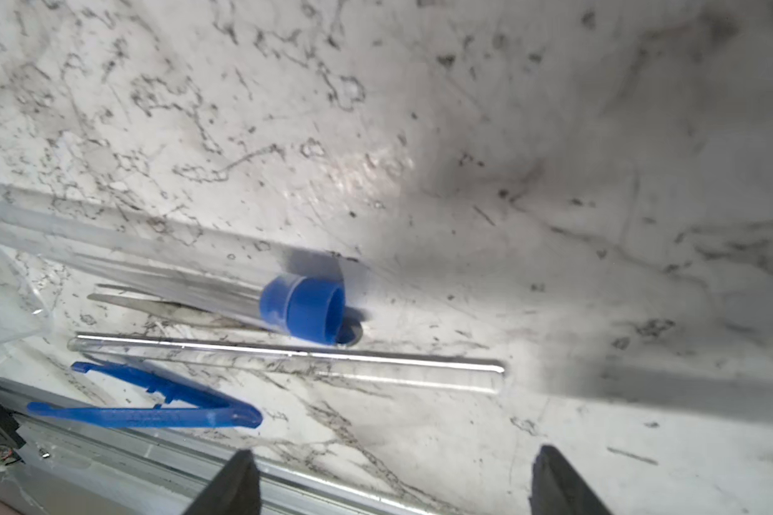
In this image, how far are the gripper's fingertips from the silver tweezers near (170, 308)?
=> 10.1 centimetres.
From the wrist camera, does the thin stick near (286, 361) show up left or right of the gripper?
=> Left.
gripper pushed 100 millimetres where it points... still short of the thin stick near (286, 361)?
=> No.
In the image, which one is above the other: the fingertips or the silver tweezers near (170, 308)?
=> The silver tweezers near (170, 308).
